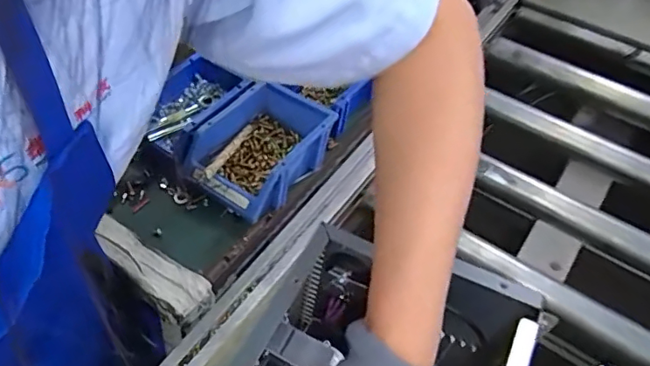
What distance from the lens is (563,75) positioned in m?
1.04

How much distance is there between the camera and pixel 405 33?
0.32m

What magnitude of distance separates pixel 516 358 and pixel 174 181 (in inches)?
17.67

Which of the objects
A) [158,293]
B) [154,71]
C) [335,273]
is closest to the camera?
[154,71]

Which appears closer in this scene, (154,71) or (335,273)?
(154,71)

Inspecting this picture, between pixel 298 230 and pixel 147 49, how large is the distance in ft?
1.56

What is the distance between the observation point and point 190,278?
23.55 inches

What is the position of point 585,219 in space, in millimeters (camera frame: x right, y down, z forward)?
(352, 54, 819)

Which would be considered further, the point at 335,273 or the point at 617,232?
the point at 617,232

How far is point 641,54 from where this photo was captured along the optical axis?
3.511 feet

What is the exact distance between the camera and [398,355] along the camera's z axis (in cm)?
29.6

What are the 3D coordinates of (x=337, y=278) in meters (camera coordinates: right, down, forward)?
(0.008, 0.086, 0.484)

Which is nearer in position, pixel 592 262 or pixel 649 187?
pixel 649 187

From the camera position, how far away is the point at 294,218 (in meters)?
0.73

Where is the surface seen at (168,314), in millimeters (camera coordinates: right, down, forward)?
(-179, 150, 576)

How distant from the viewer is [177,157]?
674 millimetres

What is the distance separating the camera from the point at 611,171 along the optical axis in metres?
0.94

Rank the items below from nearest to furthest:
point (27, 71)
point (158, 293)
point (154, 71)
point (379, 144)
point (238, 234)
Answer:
point (27, 71), point (154, 71), point (379, 144), point (158, 293), point (238, 234)

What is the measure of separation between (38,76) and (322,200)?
55.3 centimetres

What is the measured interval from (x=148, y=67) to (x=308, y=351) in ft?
0.85

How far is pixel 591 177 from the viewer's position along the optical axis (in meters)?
0.97

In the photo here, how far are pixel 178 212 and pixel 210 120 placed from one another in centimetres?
12.5

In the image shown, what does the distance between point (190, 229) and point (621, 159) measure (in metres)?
0.68
